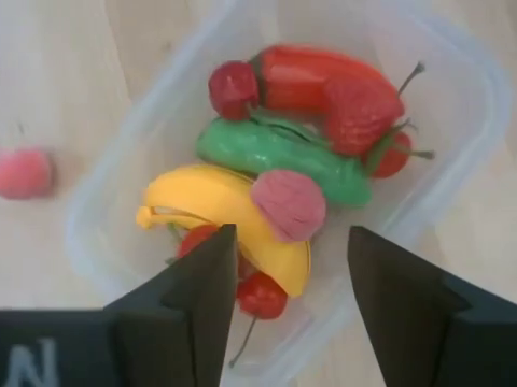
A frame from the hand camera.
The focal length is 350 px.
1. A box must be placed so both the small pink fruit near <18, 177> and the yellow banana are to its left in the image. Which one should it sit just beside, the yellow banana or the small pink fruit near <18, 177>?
the yellow banana
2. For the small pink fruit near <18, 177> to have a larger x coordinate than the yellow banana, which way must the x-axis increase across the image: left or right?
left
